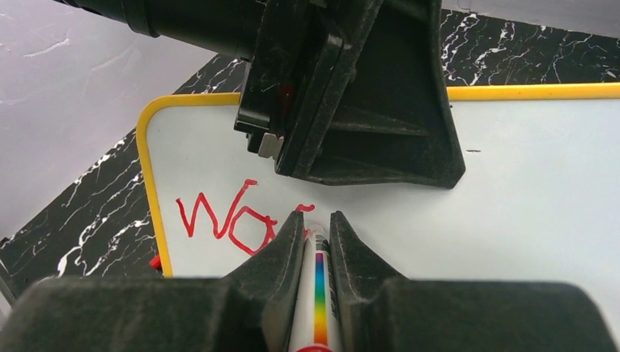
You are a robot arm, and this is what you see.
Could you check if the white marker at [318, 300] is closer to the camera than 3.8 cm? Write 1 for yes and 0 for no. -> 0
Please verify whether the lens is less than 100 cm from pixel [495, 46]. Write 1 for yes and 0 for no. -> 1
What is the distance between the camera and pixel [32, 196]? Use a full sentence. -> In this image, the depth of pixel [32, 196] is roughly 54.3 cm.
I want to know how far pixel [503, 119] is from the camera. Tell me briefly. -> The scene depth at pixel [503, 119] is 14.5 cm.
